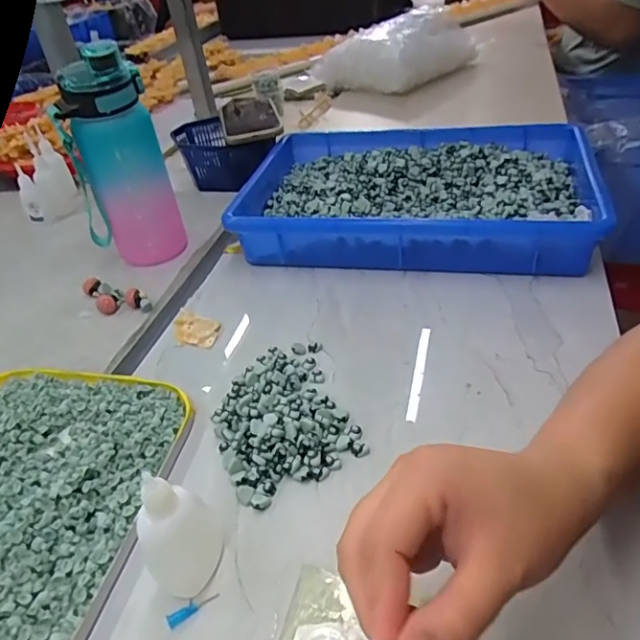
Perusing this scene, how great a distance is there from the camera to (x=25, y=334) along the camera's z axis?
21.41 inches

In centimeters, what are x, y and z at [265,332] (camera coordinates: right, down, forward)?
(-4.9, 1.2, 48.6)

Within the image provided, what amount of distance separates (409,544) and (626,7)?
4.100 ft

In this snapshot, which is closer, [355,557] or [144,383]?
[355,557]

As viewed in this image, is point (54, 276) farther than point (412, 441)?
Yes

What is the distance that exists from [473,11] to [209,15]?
0.873 meters

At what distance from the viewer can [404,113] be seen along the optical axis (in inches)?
42.13

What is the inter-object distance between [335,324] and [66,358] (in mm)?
256

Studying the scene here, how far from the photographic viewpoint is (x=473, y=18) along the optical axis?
1.492 meters

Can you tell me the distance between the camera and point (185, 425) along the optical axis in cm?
40.2

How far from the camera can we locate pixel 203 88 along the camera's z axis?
0.955m

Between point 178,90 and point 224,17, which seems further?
point 224,17

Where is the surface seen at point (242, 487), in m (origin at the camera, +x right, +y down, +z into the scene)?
(-0.052, 0.113, 0.360)

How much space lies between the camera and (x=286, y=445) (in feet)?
1.222

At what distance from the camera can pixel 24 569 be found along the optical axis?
0.315 m

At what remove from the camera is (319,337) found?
0.476 meters

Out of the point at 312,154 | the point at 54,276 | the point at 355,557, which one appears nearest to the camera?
the point at 355,557

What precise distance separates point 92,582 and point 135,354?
220mm

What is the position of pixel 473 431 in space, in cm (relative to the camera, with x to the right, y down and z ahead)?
(11.1, 8.1, 38.6)

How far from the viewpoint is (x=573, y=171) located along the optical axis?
0.617 metres

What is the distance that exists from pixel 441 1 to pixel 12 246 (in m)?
1.458

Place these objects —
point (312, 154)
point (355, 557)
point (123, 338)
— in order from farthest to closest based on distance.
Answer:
point (312, 154)
point (123, 338)
point (355, 557)

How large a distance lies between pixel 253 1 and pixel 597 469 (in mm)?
1670
